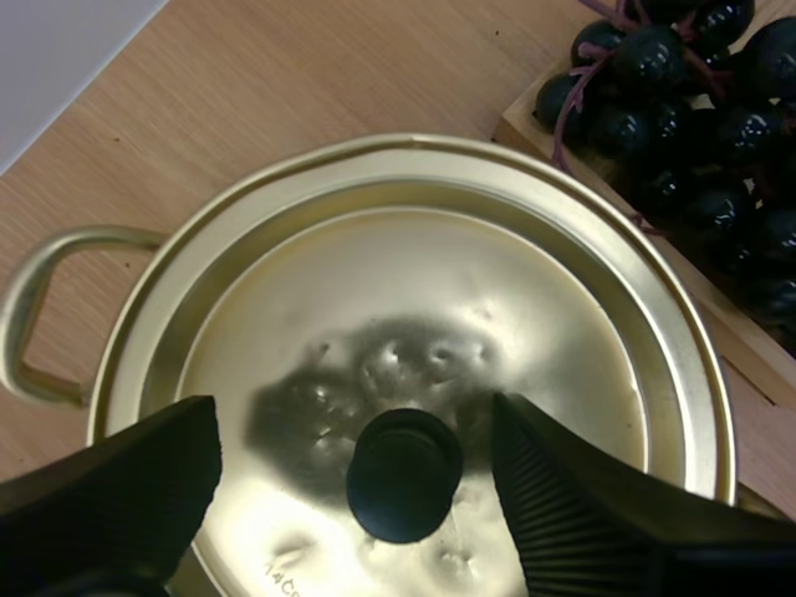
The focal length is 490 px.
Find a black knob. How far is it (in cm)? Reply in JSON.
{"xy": [404, 475], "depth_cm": 10.2}
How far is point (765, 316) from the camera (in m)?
0.161
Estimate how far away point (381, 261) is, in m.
0.133
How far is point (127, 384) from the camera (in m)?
0.128
